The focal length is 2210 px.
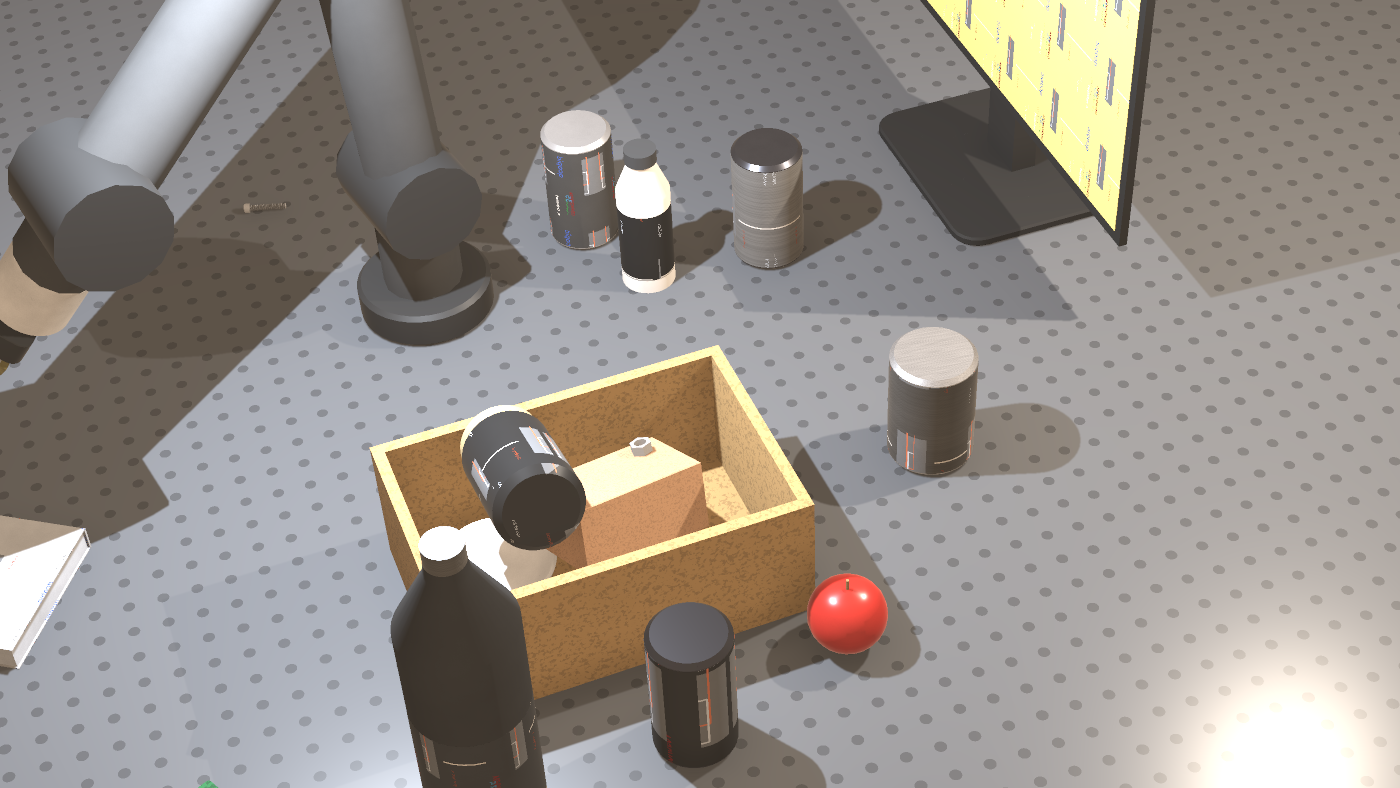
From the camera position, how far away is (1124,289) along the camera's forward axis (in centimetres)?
205.0

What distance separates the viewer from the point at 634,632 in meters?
1.719

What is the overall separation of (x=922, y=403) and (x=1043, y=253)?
333mm

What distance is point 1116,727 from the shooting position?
1.684m

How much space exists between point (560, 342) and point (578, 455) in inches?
8.22

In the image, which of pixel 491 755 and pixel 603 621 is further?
pixel 603 621

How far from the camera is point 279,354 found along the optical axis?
6.669 feet

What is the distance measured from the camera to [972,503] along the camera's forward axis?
1860mm

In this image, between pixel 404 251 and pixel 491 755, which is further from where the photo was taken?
pixel 404 251

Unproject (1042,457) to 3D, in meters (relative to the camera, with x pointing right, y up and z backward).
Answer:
(0.294, -0.054, -1.896)

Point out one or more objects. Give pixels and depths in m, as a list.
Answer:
- nut (641,446): 1.794 m
- bolt (263,207): 2.183 m

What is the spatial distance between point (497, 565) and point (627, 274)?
36.7 cm

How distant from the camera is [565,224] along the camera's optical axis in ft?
6.900

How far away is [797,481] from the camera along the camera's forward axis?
67.71 inches

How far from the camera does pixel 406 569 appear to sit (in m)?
1.763

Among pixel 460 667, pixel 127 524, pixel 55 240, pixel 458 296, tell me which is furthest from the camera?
pixel 458 296

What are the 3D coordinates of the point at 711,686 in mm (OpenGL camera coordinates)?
(8, -212, -1607)

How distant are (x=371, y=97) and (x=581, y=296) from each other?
310 millimetres
